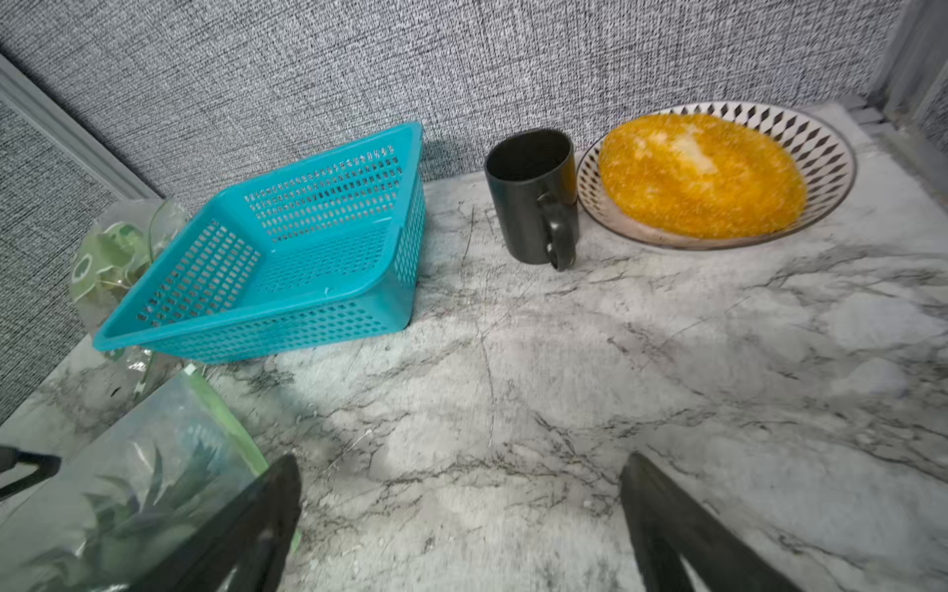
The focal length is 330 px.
To line up with the yellow bun near <696, 175>, the gripper must shift right.
From the hand's current position, the patterned plate near <821, 153> is to the right.
The forward distance from the fingertips along the gripper's pointing direction to the yellow bun near <696, 175> is 21.6 centimeters.
To face the black mug near <528, 165> head-on, the hand should translate 6.6 centimeters right and 4.0 centimeters up.
Measured in the wrist cam image, the patterned plate near <821, 153>'s vertical distance from the end effector's aim line is 5.7 centimeters up.
